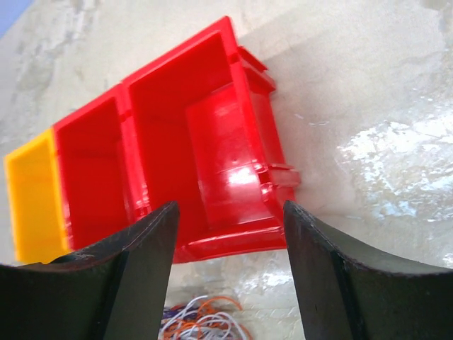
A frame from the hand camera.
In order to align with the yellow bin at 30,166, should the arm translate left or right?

Left.

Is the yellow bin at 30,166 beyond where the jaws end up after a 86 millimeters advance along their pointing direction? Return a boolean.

True

